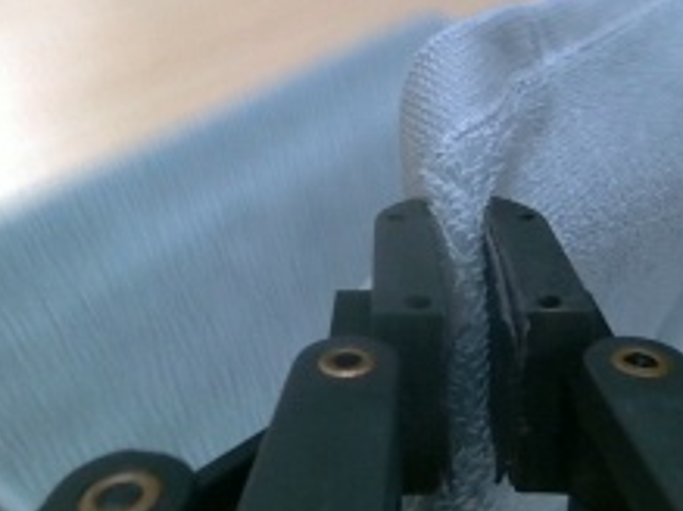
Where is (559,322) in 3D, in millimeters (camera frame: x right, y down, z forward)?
(25, 8, 77)

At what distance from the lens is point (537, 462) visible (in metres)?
0.08

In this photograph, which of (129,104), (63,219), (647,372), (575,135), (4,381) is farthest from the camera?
(129,104)

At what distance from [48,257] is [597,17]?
0.22 m

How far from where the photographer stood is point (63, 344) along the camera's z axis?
253 mm

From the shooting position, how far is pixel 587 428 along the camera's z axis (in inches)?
2.70

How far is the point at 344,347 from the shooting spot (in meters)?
0.07

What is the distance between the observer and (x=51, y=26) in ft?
1.29

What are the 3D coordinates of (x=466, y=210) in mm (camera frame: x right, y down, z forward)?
(20, -7, 107)

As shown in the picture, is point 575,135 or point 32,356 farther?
point 32,356

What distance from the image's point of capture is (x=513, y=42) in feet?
0.49

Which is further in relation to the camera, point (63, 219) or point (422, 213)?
point (63, 219)

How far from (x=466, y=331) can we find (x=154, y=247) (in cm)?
21.8

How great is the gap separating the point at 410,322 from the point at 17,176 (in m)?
0.28

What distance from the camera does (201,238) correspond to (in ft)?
0.98

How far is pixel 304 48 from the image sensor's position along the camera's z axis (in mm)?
425

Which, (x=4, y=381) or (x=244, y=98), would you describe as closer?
(x=4, y=381)

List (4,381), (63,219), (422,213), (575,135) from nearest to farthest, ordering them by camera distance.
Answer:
(422,213) < (575,135) < (4,381) < (63,219)

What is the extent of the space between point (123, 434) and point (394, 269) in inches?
6.83

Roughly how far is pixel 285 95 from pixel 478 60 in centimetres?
25.9

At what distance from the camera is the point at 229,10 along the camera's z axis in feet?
1.45

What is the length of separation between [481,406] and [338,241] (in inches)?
8.59

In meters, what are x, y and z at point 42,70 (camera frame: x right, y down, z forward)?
(-0.158, -0.099, 0.364)
